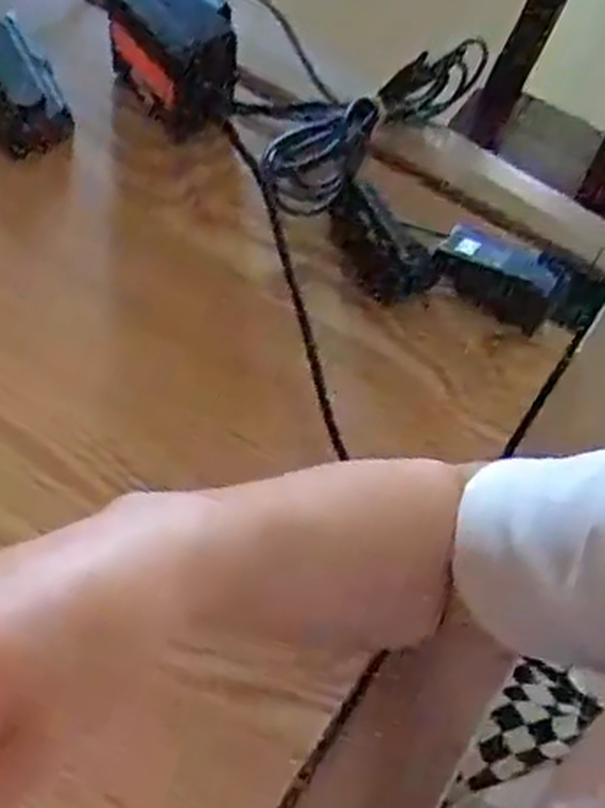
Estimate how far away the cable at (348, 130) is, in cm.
64.2
